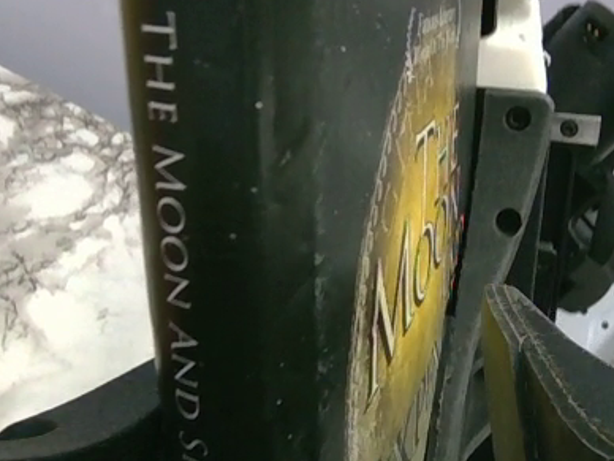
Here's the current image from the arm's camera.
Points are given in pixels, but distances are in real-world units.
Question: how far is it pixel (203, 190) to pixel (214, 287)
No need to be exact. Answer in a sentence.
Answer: I get 10 millimeters.

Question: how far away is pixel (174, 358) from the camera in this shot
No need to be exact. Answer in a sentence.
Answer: I'd say 77 millimeters.

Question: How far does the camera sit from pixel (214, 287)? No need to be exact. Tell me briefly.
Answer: Depth: 73 millimeters.

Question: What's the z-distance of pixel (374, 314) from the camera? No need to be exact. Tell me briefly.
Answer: Roughly 106 millimeters.

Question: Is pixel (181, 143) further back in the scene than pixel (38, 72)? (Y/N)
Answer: N

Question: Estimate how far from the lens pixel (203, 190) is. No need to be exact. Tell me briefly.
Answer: Somewhere near 69 millimeters.

